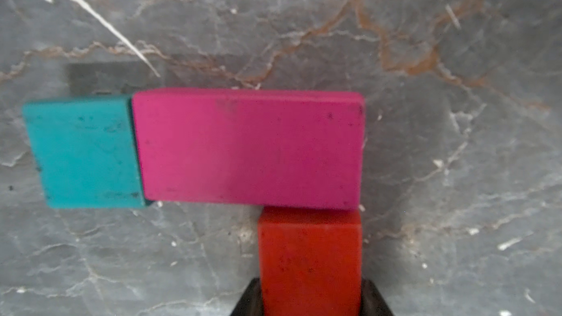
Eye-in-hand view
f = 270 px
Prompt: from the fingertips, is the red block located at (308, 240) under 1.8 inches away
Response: Yes.

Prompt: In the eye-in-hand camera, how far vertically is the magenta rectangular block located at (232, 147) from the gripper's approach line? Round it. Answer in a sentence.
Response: The vertical component of the magenta rectangular block located at (232, 147)'s offset from the gripper axis, in the wrist image, is 2 inches up.

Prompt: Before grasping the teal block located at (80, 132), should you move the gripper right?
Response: No.

